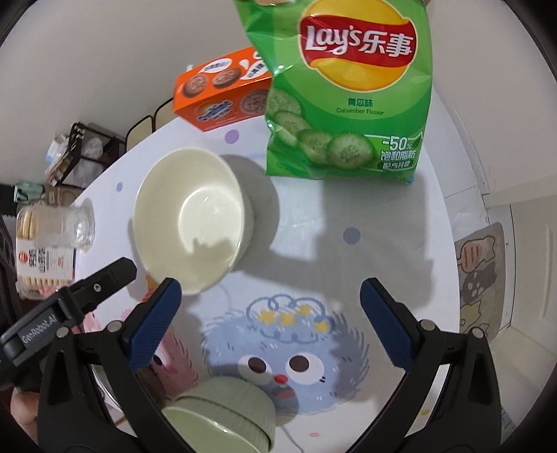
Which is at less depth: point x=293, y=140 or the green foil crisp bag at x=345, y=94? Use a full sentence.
Between point x=293, y=140 and the green foil crisp bag at x=345, y=94, the one closer to the camera is the green foil crisp bag at x=345, y=94.
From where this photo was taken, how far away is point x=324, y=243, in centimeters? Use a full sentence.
Along the camera's viewing axis, point x=324, y=243 is 17.9cm out.
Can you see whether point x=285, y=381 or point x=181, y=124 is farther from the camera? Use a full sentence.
Ranking point x=285, y=381 and point x=181, y=124 by depth, the farther comes out as point x=181, y=124.
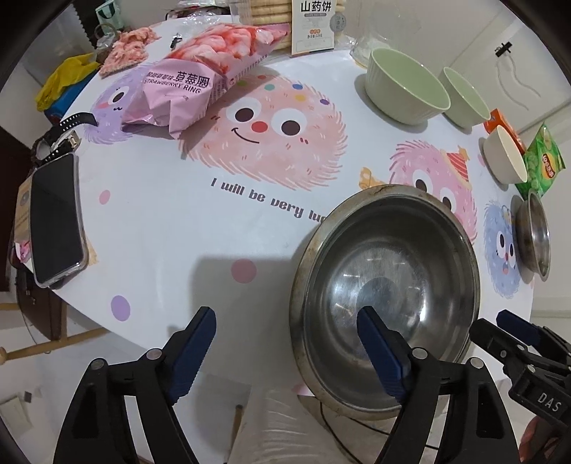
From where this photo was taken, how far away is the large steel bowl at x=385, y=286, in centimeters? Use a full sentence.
Along the camera's viewing axis, the large steel bowl at x=385, y=286 is 19.2cm out.
